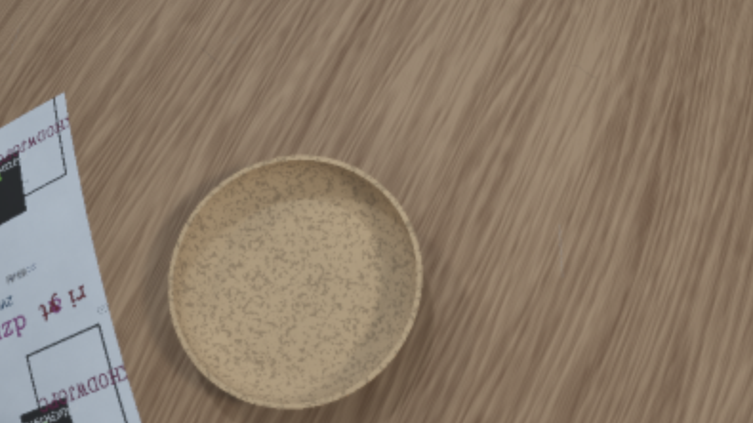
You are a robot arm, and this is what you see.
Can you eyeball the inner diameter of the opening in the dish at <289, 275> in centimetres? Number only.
9.7

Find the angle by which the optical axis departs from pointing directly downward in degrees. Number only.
20

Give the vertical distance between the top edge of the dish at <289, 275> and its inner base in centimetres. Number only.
1.4

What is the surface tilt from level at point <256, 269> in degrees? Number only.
0

